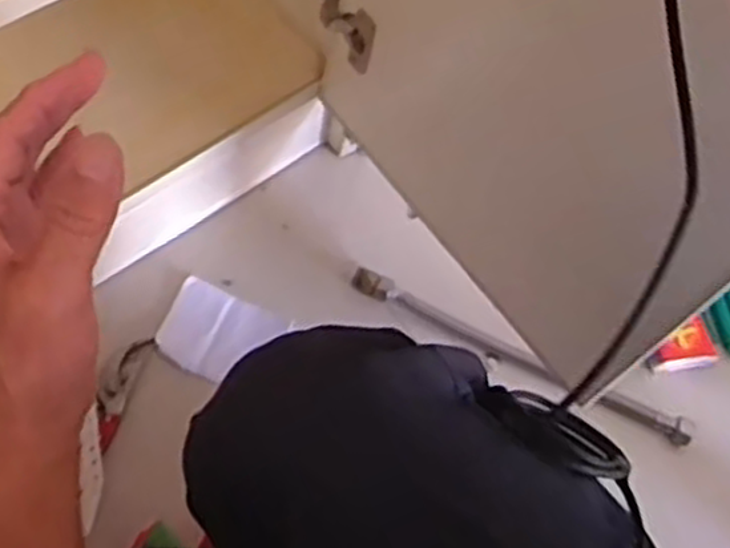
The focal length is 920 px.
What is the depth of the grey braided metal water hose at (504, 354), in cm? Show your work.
Edge pixels: (353, 276), (692, 438)
Physical size ~ 33.5 cm
Size in pixels = sqrt((692 - 353)**2 + (438 - 276)**2) = 376 px
Distance from the camera = focal length * physical size / size in pixels = 920 * 33.5 / 376 = 82.0 cm
